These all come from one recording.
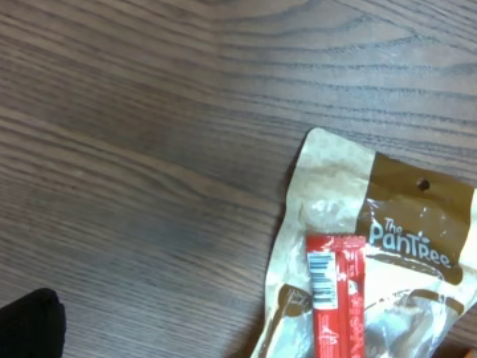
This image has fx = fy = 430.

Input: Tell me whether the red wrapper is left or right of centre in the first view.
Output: Right
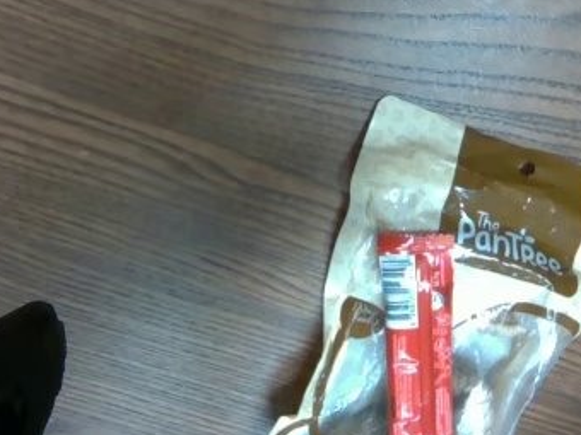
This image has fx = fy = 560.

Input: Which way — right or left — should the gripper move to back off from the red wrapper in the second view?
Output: Left
